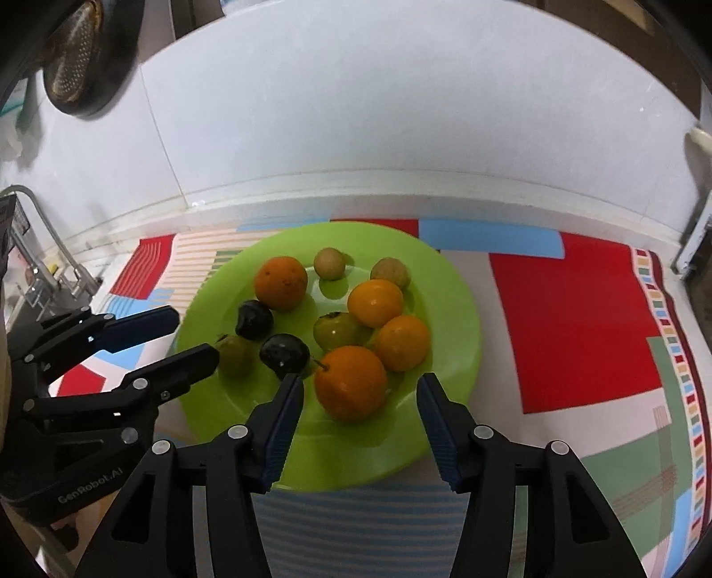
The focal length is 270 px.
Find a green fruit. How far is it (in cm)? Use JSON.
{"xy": [337, 330], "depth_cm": 16.5}
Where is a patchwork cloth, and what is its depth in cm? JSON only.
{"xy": [589, 362], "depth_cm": 15.6}
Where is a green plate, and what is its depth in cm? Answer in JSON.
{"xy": [332, 454], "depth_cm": 13.0}
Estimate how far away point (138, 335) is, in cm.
12.3
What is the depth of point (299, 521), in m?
0.12
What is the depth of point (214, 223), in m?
0.28
